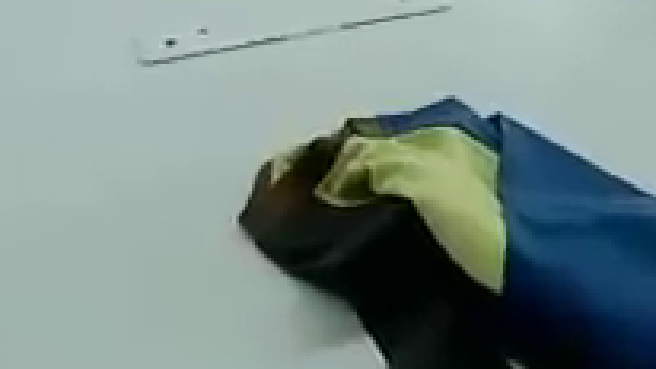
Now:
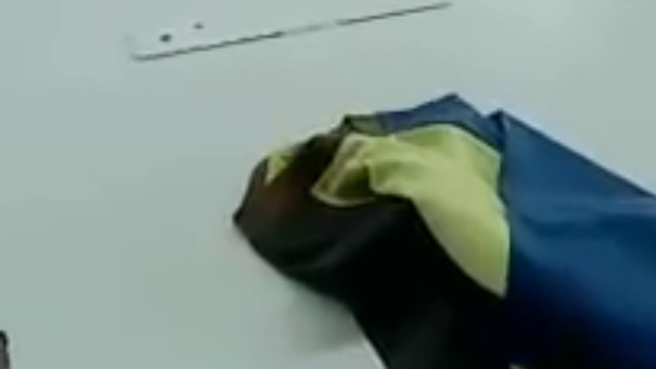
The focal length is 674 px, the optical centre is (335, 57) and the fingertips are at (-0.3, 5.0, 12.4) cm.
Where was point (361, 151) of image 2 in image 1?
[362, 152]
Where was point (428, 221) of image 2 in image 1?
[427, 221]
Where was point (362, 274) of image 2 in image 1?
[364, 272]
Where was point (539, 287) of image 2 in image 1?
[537, 286]
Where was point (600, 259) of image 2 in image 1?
[596, 257]
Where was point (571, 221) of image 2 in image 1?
[568, 220]
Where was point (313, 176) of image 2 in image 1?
[316, 178]
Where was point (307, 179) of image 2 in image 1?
[310, 181]
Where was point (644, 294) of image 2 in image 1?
[639, 291]
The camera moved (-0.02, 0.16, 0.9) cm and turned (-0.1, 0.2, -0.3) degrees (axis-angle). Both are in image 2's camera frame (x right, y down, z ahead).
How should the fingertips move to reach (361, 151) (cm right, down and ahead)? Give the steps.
In image 1: (362, 152)
Lens distortion: small
Corrected for the turn = (362, 152) rotated by (0.1, -0.2, 0.3) degrees = (359, 151)
Disparity in x = 359 - 361 = -2 px, too small to triangulate
Depth ~ 35.2 cm
Right of the camera = (x - centre x) * depth / focal length = (361 - 335) * 35.2 / 674 = 1.4 cm
Down from the camera = (y - centre y) * depth / focal length = (151 - 57) * 35.2 / 674 = 4.9 cm
From the fingertips = (right, down, depth) - fingertips = (1.4, 4.9, 35.2) - (-0.3, 5.0, 12.4) = (1.7, -0.1, 22.8) cm
Between the fingers? no
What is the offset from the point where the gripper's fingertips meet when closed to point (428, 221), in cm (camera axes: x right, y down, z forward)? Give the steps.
In image 1: (427, 221)
Lens distortion: small
Corrected for the turn = (427, 221) rotated by (0.1, -0.2, 0.3) degrees = (424, 220)
Disparity in x = 424 - 428 = -4 px, too small to triangulate
Depth ~ 29.1 cm
Right of the camera ~ 4.1 cm
Down from the camera ~ 7.3 cm
From the fingertips = (right, down, depth) - fingertips = (4.1, 7.3, 29.1) - (-0.3, 5.0, 12.4) = (4.4, 2.3, 16.7) cm
Between the fingers? no
